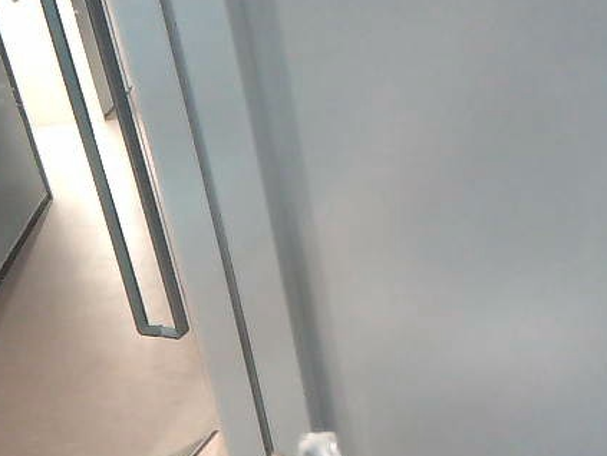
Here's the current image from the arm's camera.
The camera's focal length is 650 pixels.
Could you estimate how much farther point <373, 261> is from the camera than the grey wall at <535, 200>, in centimeters? Just the number. Answer: 3.8
What's the range from the camera to point <517, 364>, in centimeters? Just the number. Answer: 25.9
How far back from the lens is point <142, 3>, in centimeters? Just the number. Answer: 26.0
Estimate the true distance between the grey wall at <535, 200> and point <474, 225>. Measure in centimeters. Just the number. Answer: 2.5
how far behind point <474, 225>, depth-wise, is point <273, 339>, in centimeters? Just the number. Answer: 5.4
Report the depth value at point <289, 144>. Measure in centimeters. Just the number. Answer: 26.3
Point <332, 211> is how far from the camera, in centimeters? Just the number. Answer: 26.7
